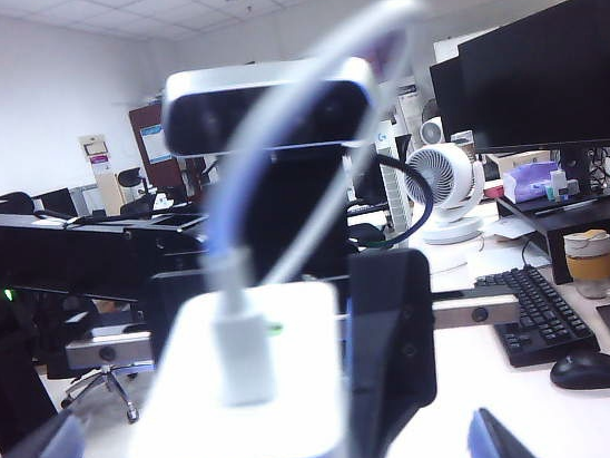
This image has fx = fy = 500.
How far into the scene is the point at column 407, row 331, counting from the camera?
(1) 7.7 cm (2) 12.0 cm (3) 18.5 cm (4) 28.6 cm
3
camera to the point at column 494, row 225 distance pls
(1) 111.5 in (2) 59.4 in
2
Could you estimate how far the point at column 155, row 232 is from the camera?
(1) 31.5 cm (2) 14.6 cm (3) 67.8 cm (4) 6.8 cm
1
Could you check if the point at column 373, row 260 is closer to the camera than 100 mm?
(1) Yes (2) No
2
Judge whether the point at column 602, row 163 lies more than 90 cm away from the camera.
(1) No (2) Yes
2
